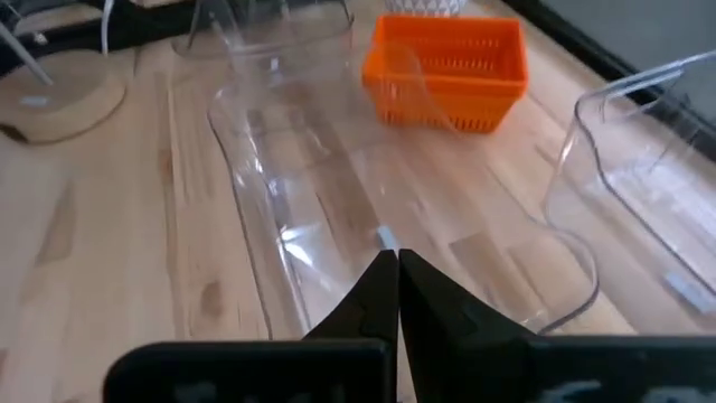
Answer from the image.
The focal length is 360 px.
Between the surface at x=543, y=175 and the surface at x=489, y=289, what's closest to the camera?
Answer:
The surface at x=489, y=289
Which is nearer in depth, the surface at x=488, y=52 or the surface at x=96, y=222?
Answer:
The surface at x=96, y=222
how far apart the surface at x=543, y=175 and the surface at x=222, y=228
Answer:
31.2 centimetres
